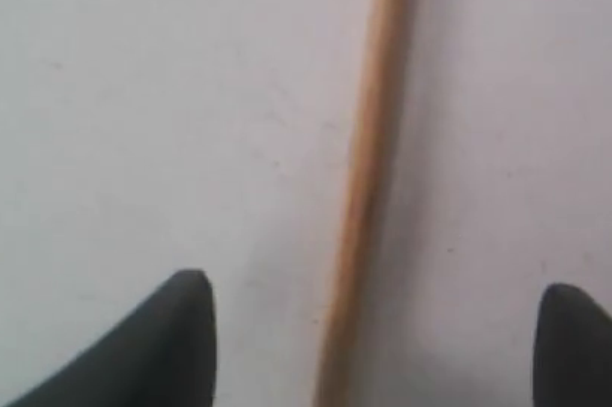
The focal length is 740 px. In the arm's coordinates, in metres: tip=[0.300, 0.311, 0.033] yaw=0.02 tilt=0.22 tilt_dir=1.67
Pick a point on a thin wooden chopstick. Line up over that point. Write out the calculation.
Thin wooden chopstick: at (385, 26)
Spot straight below the gripper: (383, 309)
Offset right in the image ≈ -0.001 m
Offset up in the image ≈ 0.057 m
Image right, in the arm's axes = (cos(yaw), sin(yaw)) = (cos(0.02), sin(0.02)) = (1.000, 0.020)
Image up, in the arm's axes = (-sin(yaw), cos(yaw)) = (-0.020, 1.000)
Move = offset right · image right + offset up · image up = -0.001 · (1.000, 0.020) + 0.057 · (-0.020, 1.000) = (-0.002, 0.057) m
Target = tip + move = (0.300, 0.311) + (-0.002, 0.057) = (0.298, 0.368) m
Distance to move = √((-0.002)² + 0.057²) = 0.057 m
Lined up before moving (within 0.02 m)? 0.057 ≥ 0.02, so no
